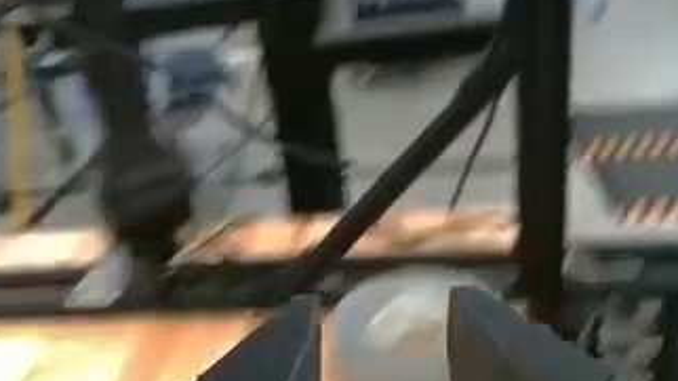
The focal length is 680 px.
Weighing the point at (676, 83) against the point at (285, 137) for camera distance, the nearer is the point at (285, 137).
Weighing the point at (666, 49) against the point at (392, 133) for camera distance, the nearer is the point at (392, 133).
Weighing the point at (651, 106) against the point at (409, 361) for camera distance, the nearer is the point at (409, 361).
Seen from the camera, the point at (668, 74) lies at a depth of 3.20 meters.
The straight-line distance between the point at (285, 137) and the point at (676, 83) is 2.59 meters.
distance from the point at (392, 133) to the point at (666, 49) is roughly 1.64 meters
